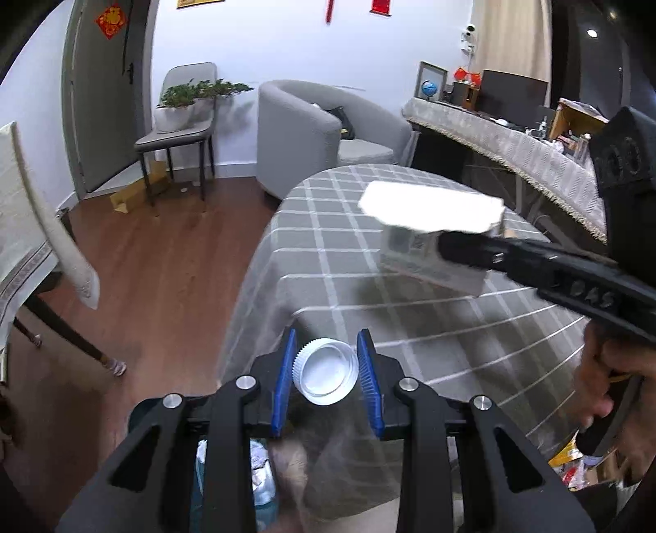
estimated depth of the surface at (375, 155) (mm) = 1089
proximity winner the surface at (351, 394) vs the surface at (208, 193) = surface at (351, 394)
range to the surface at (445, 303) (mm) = 189
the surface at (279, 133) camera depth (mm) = 949
